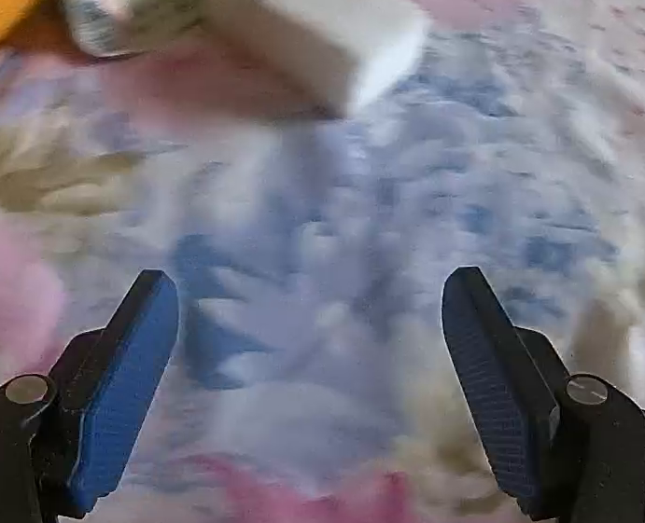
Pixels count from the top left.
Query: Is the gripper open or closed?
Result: It is open.
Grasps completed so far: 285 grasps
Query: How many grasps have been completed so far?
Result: 285 grasps have been completed so far.
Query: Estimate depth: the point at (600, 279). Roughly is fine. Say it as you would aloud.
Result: nineteen centimetres
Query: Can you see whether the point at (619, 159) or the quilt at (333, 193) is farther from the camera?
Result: the point at (619, 159)
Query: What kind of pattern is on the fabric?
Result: A floral pattern.
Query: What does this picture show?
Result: A gripper's two jaws are held over a patterned cloth, with a white block-like object and parts of a shiny item and an orange item near the top edge.
